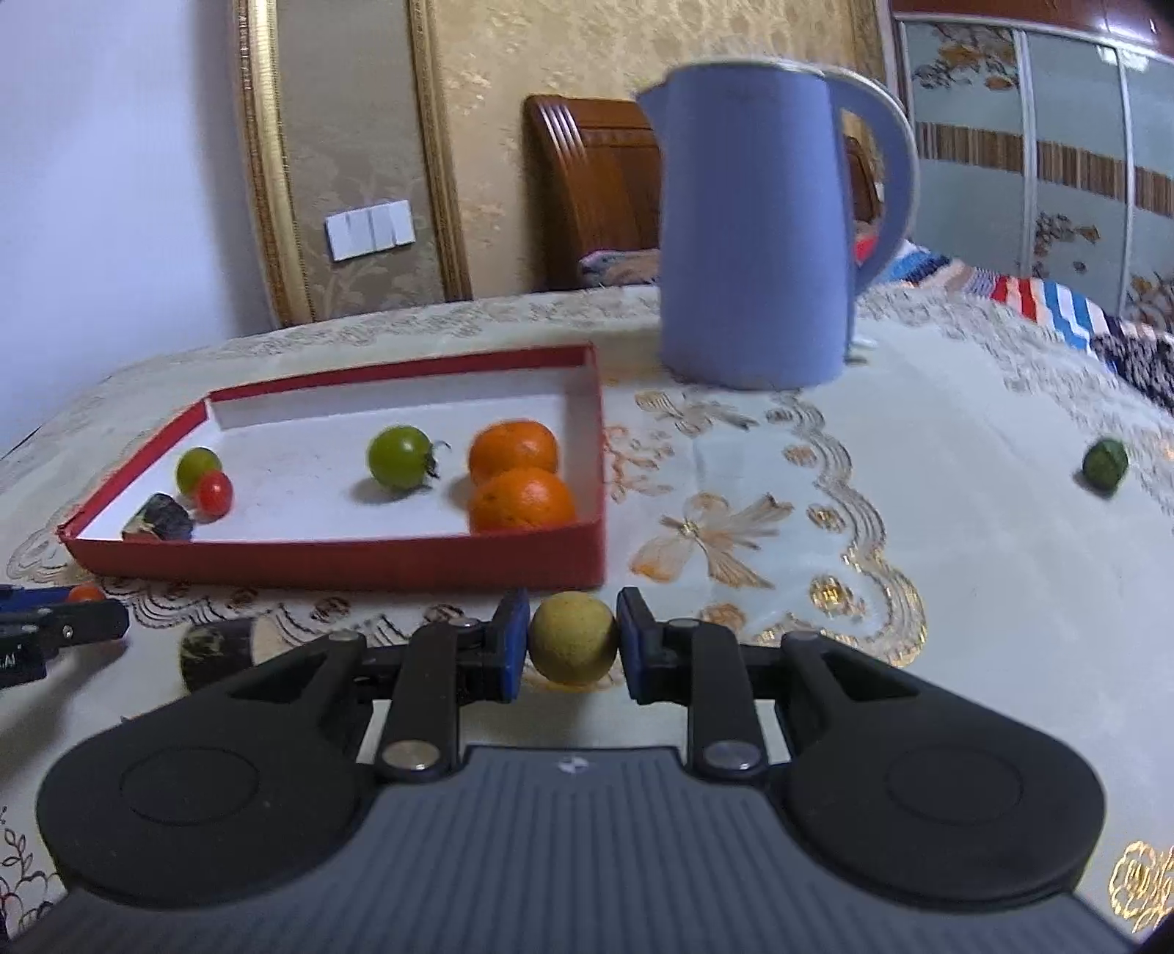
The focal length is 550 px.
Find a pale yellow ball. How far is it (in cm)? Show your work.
Pixel: (572, 627)
Edges: (573, 591), (573, 685)
Size in pixels = 685 − 591 = 94 px
Physical size ≈ 2.3 cm
Depth = focal length × physical size ÷ size in pixels = 550 × 2.3 ÷ 94 = 13.5 cm
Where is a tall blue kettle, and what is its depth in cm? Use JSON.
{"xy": [764, 279], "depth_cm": 33.3}
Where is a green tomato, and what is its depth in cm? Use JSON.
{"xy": [197, 461], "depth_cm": 28.6}
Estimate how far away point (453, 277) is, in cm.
111.1
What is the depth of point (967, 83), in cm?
197.1
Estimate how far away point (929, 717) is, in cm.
5.5
